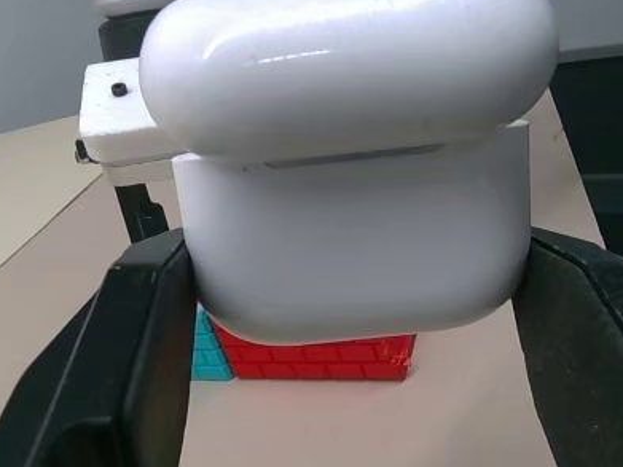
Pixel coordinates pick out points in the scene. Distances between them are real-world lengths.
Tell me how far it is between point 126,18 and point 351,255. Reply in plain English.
approx 20.9 cm
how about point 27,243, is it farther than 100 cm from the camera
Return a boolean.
false
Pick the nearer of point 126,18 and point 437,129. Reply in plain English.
point 437,129
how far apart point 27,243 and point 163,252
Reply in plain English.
My estimate is 43.1 cm.
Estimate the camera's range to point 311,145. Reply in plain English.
Somewhere near 7.3 cm.
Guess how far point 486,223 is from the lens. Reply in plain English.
It's roughly 8.4 cm from the lens.
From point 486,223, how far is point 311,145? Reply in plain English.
2.7 cm
